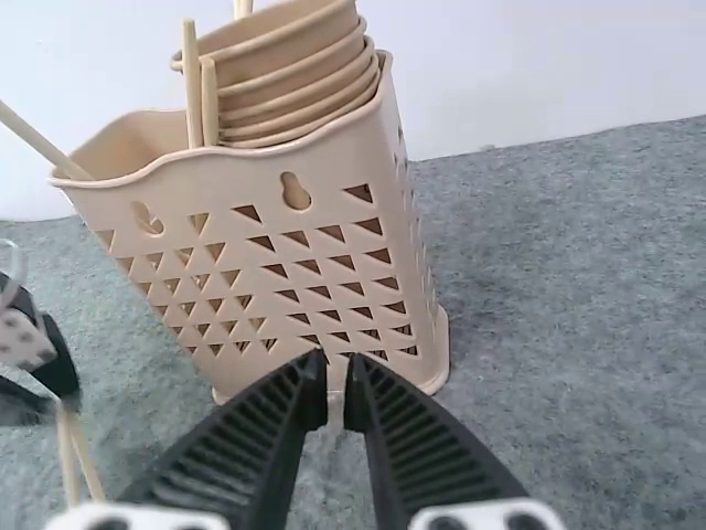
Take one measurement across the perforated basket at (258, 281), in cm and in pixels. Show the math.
True span: about 14.1 cm
Edge pixels: (133, 280), (417, 219)
Span in pixels = sqrt((417 - 133)^2 + (280 - 219)^2) = 290 px
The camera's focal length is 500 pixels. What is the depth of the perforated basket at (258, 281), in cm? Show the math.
Depth = focal length * true span / span in pixels = 500 * 14.1 / 290 = 24.3 cm
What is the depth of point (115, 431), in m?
0.293
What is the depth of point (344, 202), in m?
0.202
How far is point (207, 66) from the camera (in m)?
0.174
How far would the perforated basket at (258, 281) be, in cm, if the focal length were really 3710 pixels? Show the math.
Depth = focal length * true span / span in pixels = 3710 * 14.1 / 290 = 180.4 cm
